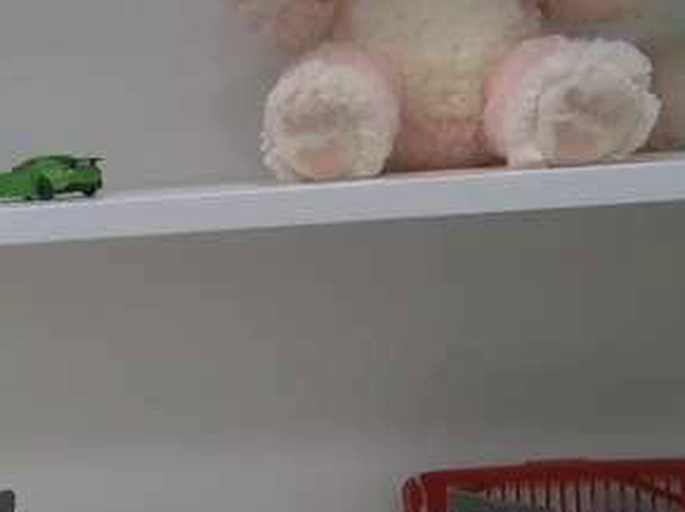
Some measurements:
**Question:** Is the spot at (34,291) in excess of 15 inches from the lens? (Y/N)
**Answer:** Y

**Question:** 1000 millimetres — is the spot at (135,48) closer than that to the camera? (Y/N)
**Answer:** Y

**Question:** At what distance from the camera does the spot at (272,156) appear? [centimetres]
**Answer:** approximately 50.5 centimetres

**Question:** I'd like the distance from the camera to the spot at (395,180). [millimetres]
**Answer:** approximately 467 millimetres

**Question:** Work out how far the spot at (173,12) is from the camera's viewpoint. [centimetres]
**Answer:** approximately 66.9 centimetres

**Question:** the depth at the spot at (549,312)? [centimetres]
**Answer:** approximately 72.1 centimetres

